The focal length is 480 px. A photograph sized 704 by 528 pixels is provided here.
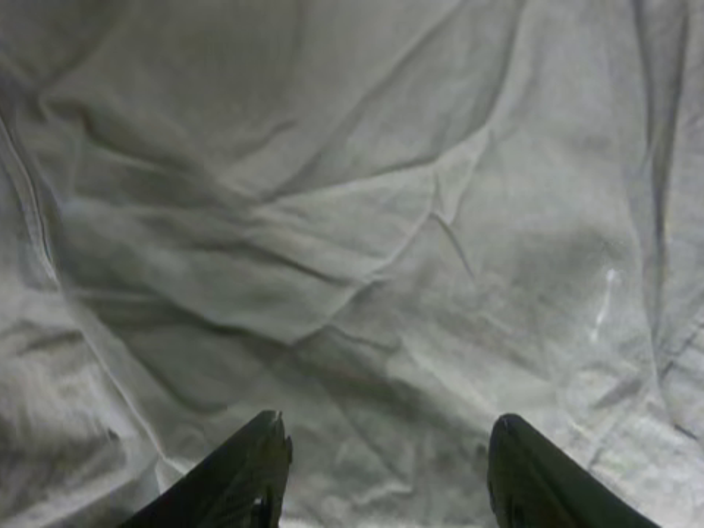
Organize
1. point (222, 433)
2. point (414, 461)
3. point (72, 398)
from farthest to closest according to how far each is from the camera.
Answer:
point (72, 398) > point (222, 433) > point (414, 461)

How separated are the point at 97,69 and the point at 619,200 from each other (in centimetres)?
24.3

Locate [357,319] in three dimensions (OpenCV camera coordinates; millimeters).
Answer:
(3, 24, 212)

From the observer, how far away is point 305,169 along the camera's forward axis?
0.211m

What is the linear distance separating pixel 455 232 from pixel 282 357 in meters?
0.098

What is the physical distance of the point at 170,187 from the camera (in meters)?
0.232

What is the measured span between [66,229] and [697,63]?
290 mm

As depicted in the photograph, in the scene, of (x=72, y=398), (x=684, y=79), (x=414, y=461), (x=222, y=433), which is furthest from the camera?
(x=72, y=398)

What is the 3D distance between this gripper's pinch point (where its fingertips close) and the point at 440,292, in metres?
0.112

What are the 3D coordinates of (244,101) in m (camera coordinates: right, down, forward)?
(-0.048, -0.072, 0.216)

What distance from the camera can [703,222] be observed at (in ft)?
0.550

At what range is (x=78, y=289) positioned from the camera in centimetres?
25.5

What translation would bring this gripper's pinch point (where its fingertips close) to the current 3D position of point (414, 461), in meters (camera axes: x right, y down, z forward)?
(0.021, 0.054, 0.117)

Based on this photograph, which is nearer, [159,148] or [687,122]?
[687,122]

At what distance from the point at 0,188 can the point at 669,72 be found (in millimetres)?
317

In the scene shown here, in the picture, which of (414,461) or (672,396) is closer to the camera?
(672,396)

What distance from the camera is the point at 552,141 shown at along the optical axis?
0.180m

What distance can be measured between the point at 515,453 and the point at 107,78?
0.804 ft

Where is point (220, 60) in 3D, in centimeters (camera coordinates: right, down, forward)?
(-5.8, -9.1, 21.7)

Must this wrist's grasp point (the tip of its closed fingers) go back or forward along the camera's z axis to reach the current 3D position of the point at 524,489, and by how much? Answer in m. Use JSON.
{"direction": "back", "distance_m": 0.022}

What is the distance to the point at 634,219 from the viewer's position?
0.573 feet

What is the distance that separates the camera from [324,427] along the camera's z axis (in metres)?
0.223

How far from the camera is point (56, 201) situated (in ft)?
0.827

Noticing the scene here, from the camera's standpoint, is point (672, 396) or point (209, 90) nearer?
point (672, 396)

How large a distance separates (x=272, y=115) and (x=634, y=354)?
7.15 inches

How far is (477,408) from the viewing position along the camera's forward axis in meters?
0.201

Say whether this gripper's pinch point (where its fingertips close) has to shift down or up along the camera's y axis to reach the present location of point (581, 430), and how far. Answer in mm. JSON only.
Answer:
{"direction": "down", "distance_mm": 34}
